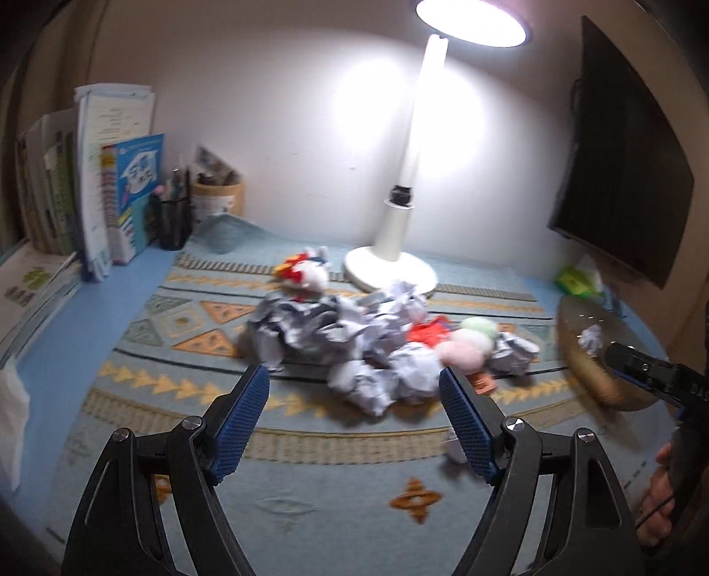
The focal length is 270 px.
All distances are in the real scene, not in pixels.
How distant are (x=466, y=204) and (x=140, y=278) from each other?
1.957ft

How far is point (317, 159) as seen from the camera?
428 millimetres

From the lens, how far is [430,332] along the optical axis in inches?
12.27

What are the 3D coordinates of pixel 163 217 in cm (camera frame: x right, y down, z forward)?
(-33.3, -13.9, 38.4)

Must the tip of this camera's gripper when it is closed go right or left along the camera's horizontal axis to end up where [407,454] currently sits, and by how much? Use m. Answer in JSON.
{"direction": "right", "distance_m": 0.048}

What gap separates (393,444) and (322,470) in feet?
0.22

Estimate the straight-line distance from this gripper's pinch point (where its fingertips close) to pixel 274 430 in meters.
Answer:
0.12

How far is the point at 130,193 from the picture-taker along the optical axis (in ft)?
1.04

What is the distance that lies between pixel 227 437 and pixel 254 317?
0.651 feet

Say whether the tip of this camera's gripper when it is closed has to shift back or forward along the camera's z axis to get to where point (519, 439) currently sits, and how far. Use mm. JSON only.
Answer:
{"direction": "back", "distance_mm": 70}

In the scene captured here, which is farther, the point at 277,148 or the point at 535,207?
the point at 535,207

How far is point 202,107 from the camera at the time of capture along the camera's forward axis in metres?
0.35

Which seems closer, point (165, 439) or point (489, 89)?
point (165, 439)

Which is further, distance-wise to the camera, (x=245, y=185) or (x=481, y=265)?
(x=481, y=265)

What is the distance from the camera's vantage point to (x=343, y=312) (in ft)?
0.75

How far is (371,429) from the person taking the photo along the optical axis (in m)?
0.22

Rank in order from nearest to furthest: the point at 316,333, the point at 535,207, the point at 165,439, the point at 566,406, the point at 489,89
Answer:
the point at 165,439, the point at 316,333, the point at 566,406, the point at 489,89, the point at 535,207

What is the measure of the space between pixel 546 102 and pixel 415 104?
1.072ft

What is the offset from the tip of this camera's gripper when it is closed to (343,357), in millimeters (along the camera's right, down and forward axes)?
(-7, 20, 107)

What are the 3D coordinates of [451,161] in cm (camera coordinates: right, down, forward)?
(18.5, -25.0, 43.7)

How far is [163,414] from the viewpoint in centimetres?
18.4

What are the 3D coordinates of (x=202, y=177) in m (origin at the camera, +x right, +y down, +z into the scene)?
(-0.251, -0.199, 0.378)

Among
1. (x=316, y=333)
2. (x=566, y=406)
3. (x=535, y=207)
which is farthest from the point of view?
(x=535, y=207)

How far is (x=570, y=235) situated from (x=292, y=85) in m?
0.59

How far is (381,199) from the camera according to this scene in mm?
475

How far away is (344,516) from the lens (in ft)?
0.49
